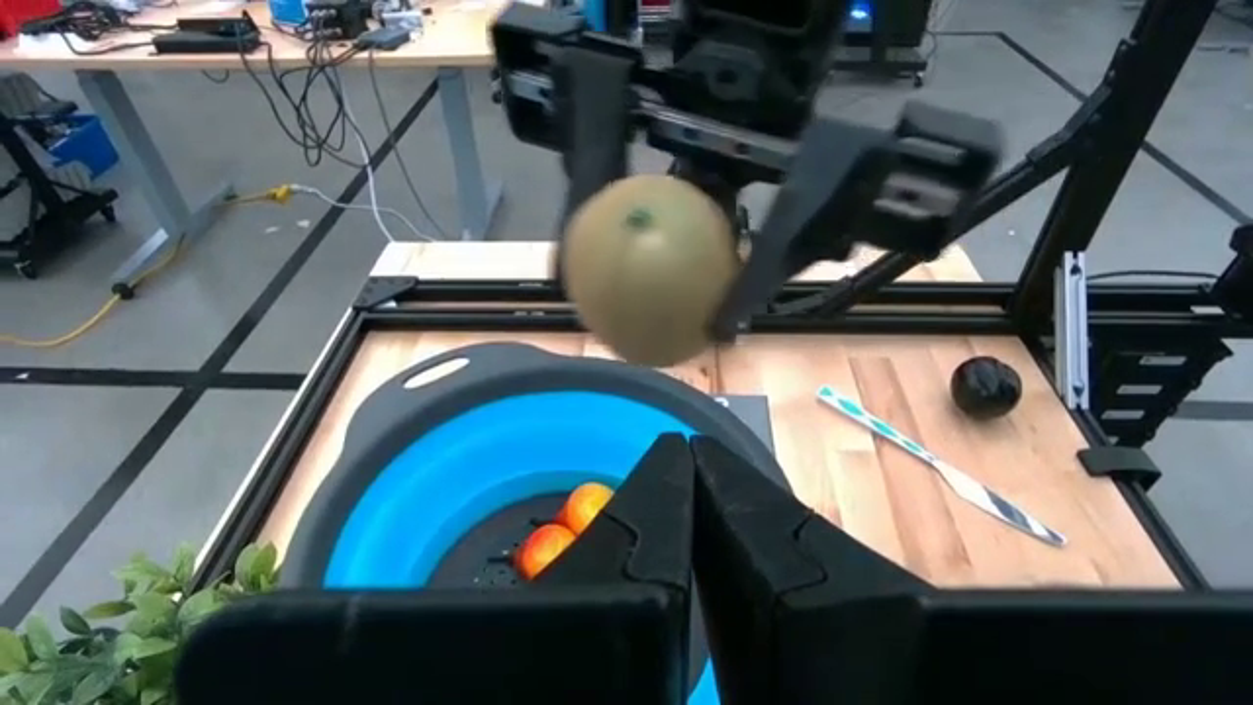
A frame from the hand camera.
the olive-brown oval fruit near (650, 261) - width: 48 millimetres
